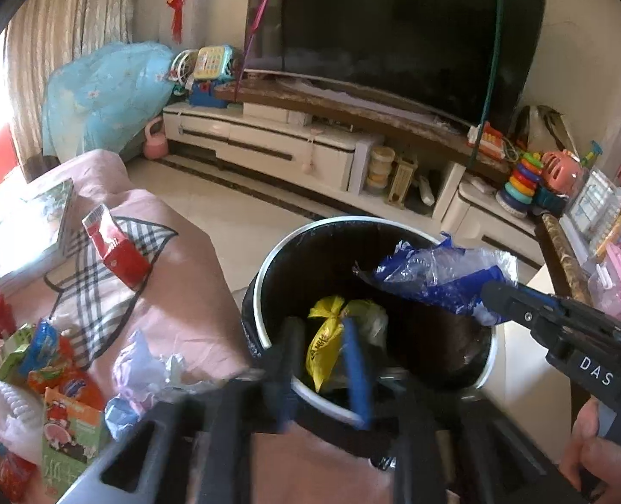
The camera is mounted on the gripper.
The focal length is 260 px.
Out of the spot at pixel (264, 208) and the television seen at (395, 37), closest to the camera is the television seen at (395, 37).
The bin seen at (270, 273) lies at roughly 21 centimeters from the camera.
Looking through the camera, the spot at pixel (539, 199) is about 68 centimeters away.
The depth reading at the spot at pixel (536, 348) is 46 centimeters.
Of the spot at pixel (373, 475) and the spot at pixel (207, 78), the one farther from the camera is the spot at pixel (207, 78).
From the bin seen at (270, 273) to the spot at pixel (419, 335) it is 17 centimeters.
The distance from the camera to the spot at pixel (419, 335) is 26 centimeters.
